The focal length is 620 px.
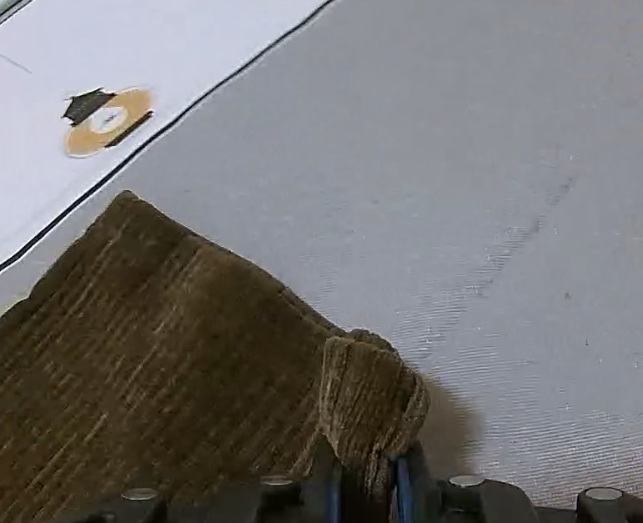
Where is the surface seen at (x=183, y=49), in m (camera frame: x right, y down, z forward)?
(-0.086, -0.130, 0.363)

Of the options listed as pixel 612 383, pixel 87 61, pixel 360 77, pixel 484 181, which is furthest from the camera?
pixel 87 61

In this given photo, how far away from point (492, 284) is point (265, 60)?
19.2 cm

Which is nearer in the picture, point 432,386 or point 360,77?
point 432,386

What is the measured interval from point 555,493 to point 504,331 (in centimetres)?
5.8

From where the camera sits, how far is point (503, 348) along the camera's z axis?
199 mm

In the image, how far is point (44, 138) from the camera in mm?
342

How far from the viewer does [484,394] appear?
191 mm

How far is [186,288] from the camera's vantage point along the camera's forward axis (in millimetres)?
213

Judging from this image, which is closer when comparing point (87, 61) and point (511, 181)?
point (511, 181)

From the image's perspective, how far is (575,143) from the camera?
0.25 metres

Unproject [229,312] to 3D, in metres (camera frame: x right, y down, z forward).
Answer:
(-0.030, 0.016, 0.204)

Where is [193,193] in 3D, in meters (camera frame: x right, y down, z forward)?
(-0.058, -0.031, 0.278)

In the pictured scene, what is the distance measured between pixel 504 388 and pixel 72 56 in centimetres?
36.5

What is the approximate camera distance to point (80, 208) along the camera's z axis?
292mm

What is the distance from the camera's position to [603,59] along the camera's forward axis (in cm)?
27.9

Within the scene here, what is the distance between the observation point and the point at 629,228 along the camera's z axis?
0.709 feet

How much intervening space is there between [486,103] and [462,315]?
0.12 meters

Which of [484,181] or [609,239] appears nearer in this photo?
[609,239]

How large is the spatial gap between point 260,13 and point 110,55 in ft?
0.34

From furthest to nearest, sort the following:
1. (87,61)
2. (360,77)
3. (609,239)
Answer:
(87,61), (360,77), (609,239)

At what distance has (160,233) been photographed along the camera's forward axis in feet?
0.77
